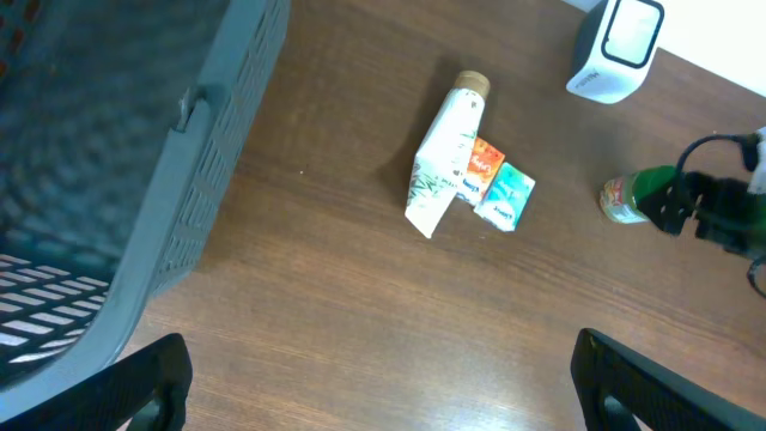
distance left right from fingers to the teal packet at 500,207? 14.5 cm right
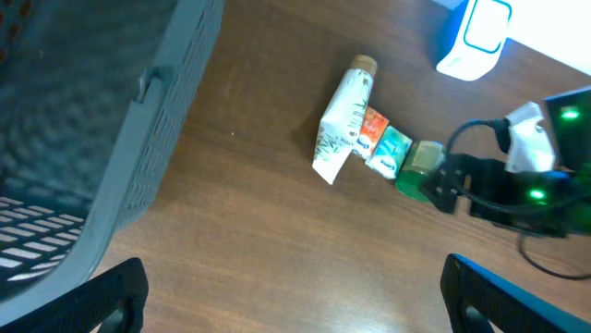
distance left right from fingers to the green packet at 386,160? 14.6 cm right
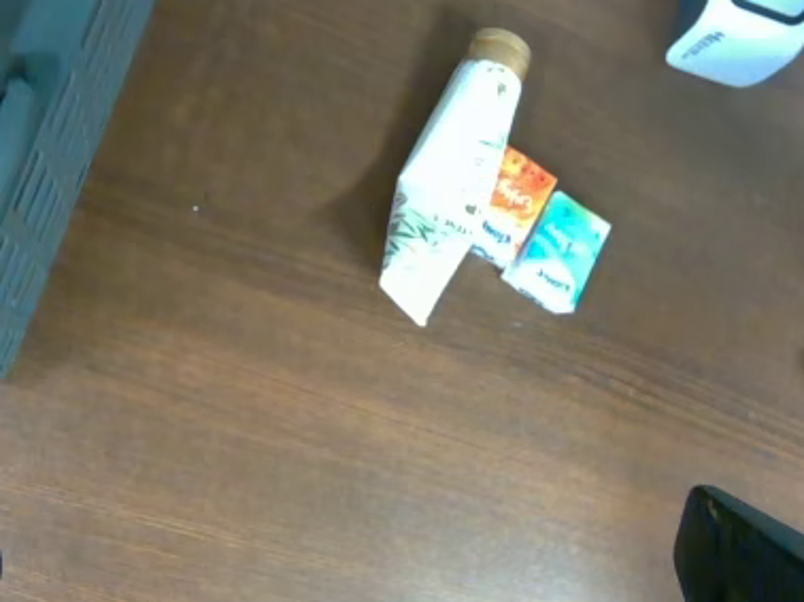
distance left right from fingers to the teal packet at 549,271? 14.5 cm right
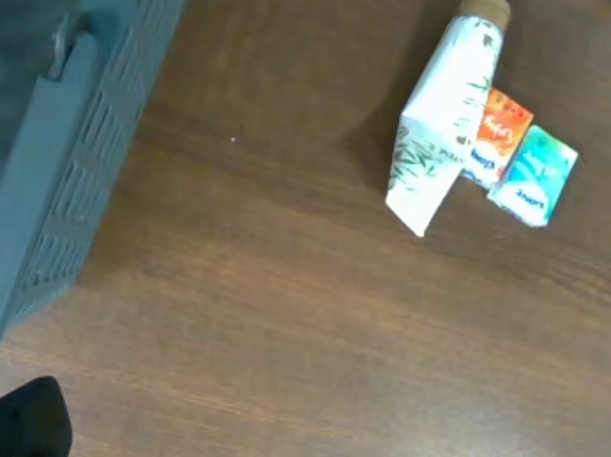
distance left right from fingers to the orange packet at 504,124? 12.7 cm right
